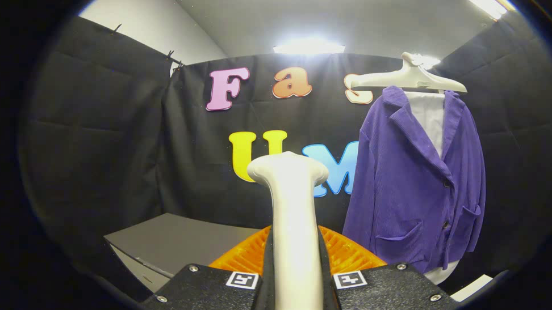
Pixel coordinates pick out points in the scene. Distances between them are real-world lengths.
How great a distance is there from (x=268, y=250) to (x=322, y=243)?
0.034 meters

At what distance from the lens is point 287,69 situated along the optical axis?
109.2 centimetres

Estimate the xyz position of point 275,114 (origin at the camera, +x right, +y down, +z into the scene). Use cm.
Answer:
(-0.8, -27.2, 107.3)

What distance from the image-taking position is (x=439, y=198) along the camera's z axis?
311 mm

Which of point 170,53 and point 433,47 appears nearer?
point 170,53

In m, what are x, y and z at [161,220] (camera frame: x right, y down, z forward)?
(-0.409, 0.264, 0.528)

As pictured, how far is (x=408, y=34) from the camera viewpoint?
1.760 metres

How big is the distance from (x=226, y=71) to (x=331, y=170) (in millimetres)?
983

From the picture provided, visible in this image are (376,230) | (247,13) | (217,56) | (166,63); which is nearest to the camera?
(376,230)

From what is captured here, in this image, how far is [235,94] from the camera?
1077 mm

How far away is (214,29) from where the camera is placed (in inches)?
79.46

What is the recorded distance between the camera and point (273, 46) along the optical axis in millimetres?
2704

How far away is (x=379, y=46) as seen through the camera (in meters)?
2.342

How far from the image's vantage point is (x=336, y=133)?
39.30 inches

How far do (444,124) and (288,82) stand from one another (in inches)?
37.06

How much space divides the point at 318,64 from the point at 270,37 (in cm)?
202.0

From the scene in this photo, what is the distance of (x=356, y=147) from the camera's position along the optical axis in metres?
0.964

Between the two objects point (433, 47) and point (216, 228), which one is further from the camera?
point (433, 47)

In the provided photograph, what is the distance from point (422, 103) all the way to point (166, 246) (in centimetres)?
78.8

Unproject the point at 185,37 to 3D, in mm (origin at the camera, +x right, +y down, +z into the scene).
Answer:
(-1091, -1504, 1530)

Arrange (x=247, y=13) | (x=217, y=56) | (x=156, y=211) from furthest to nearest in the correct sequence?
(x=217, y=56) → (x=247, y=13) → (x=156, y=211)

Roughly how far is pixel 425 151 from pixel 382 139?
0.363 ft

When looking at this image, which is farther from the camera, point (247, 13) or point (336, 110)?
point (247, 13)
